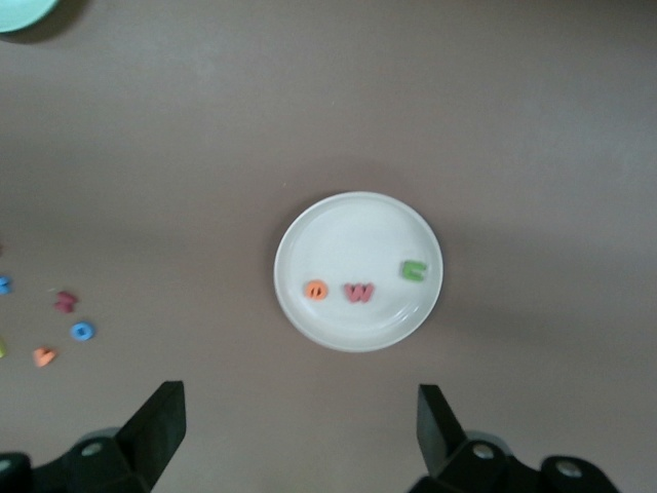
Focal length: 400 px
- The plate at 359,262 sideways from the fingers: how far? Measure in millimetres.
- 49mm right
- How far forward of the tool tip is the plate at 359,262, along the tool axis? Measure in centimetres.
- Around 32.4cm
